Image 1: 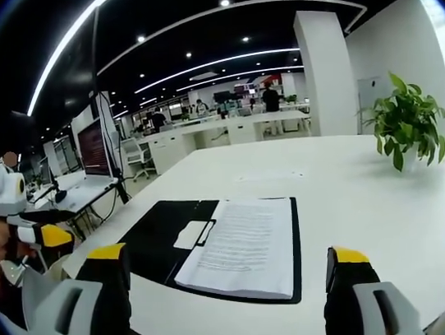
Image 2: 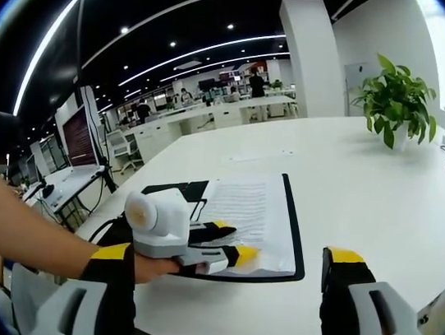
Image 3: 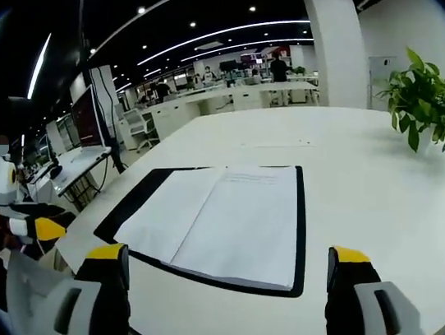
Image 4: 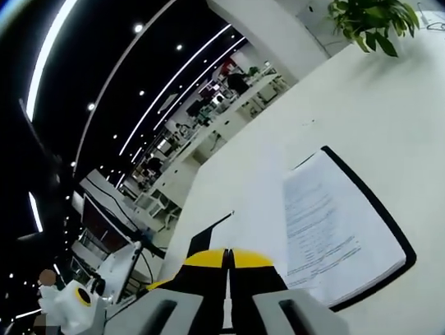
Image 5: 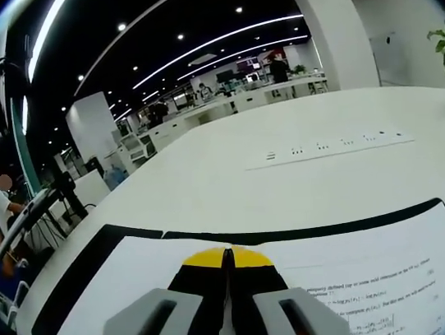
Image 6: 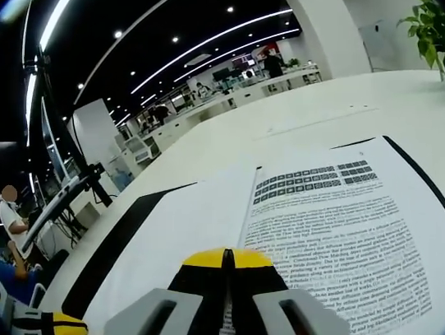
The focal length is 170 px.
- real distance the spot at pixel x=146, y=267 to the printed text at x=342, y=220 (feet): 0.6
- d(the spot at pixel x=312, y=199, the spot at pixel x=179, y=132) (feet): 8.3
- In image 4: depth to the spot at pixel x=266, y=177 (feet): 1.5
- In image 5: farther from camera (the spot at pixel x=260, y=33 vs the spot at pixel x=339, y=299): spot at pixel x=260, y=33
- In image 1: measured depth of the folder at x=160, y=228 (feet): 1.5
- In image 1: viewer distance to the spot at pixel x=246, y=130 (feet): 8.0
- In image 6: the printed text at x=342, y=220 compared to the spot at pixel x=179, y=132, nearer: printed text at x=342, y=220
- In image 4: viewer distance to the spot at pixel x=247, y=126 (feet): 3.4
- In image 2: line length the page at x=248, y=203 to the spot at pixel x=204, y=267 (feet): 0.7
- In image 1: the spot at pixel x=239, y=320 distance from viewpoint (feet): 0.6
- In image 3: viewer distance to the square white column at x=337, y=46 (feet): 5.4
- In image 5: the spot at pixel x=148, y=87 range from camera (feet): 16.7
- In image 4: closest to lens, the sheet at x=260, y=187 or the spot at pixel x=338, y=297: spot at pixel x=338, y=297
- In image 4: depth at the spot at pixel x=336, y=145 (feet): 1.0
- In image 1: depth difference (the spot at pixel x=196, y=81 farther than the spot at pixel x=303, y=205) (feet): 17.4
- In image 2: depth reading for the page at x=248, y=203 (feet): 1.2
